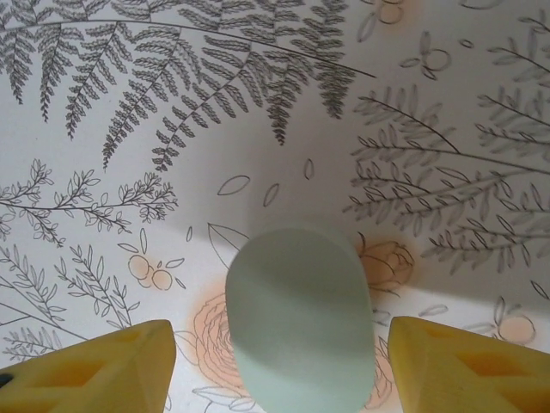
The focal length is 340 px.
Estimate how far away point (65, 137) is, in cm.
12.7
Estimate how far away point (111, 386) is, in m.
0.06
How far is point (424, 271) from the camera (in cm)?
10.7
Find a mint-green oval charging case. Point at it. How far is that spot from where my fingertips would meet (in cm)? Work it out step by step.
Where the fingertips would meet: pixel (281, 334), depth ≈ 9.3 cm
Mint-green oval charging case: pixel (296, 288), depth ≈ 8.9 cm
Ahead = object depth - fingertip depth = 8.9 - 9.3 = -0.4 cm
Right of the fingertips ≈ 0.4 cm
Down from the fingertips ≈ -1.4 cm
Distance = √(ahead² + right² + down²) = √((-0.4)² + 0.4² + (-1.4)²) = 1.5 cm
